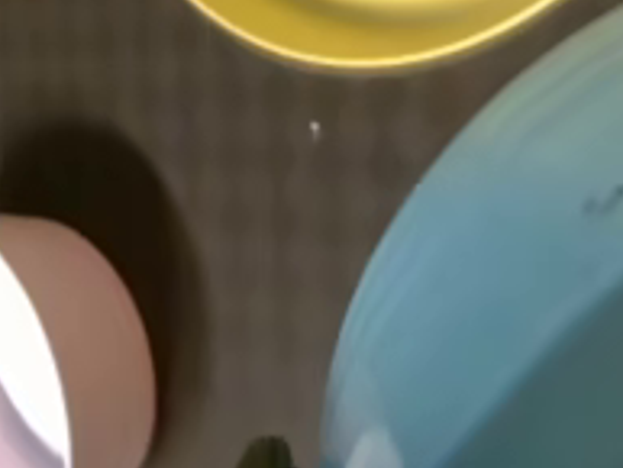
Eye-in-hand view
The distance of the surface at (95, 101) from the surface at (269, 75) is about 7 cm.
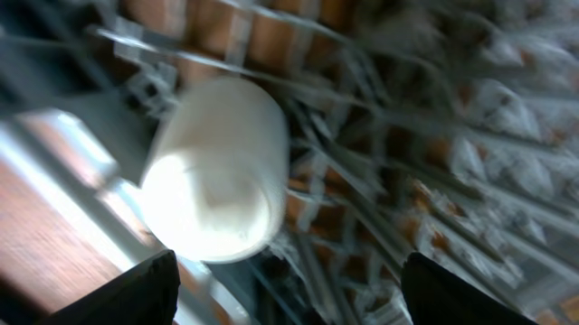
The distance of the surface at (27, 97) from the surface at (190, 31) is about 9 cm.
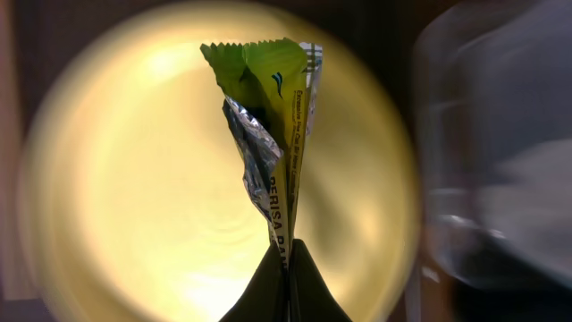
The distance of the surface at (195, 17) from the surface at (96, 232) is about 13 cm.
